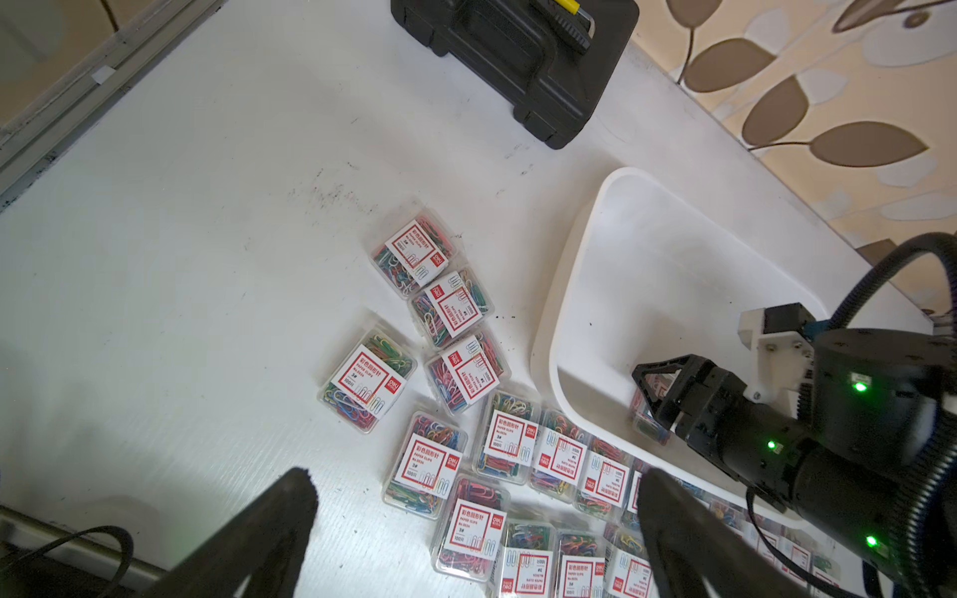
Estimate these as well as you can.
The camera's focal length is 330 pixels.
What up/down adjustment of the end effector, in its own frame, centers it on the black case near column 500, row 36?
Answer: 16.0 centimeters up
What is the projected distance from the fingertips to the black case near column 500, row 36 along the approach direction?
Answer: 36.5 centimeters
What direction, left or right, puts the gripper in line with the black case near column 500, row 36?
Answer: Right
